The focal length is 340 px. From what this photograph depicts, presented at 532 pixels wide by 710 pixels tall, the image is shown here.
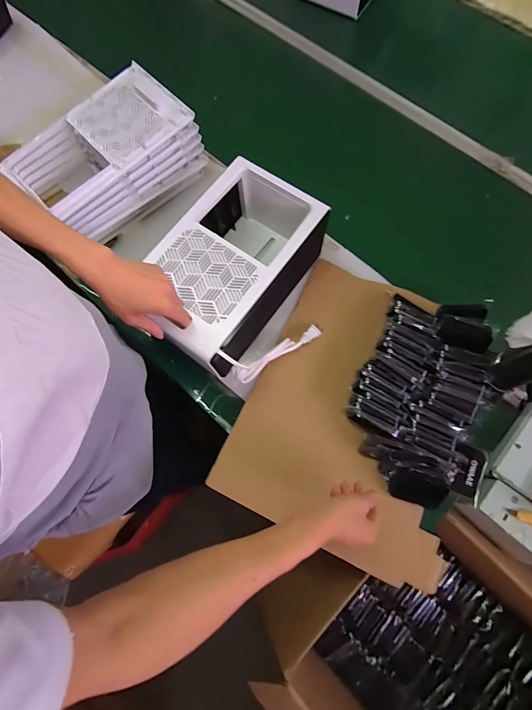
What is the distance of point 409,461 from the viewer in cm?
55.0

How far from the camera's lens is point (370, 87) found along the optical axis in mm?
879

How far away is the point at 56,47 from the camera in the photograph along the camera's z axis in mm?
948

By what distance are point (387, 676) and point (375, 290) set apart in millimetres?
862

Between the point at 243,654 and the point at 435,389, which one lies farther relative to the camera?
the point at 243,654

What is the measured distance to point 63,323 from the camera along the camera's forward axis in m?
0.264

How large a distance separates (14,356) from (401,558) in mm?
597

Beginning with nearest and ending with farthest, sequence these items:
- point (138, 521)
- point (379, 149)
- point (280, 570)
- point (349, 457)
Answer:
point (280, 570), point (349, 457), point (379, 149), point (138, 521)

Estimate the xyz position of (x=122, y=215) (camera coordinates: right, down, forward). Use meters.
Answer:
(-0.301, -0.293, 0.710)

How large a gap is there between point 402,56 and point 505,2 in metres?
0.301

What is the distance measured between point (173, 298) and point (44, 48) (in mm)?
1052

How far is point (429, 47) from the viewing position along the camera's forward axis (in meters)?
1.124

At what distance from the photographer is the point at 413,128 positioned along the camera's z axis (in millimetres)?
869

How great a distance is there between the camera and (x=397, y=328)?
61.1 centimetres

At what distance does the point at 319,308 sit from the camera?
27.64 inches

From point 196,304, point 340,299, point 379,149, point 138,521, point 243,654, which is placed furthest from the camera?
point 243,654

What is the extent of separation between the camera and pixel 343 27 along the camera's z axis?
123.9cm

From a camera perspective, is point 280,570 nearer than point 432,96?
Yes

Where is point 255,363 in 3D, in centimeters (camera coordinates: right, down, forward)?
(-1.9, 1.5, 60.6)

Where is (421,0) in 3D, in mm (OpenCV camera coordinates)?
(480, -1097, 1044)

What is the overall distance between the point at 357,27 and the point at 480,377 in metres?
1.347

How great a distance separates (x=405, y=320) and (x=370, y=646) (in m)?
0.751

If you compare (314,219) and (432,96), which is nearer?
(314,219)
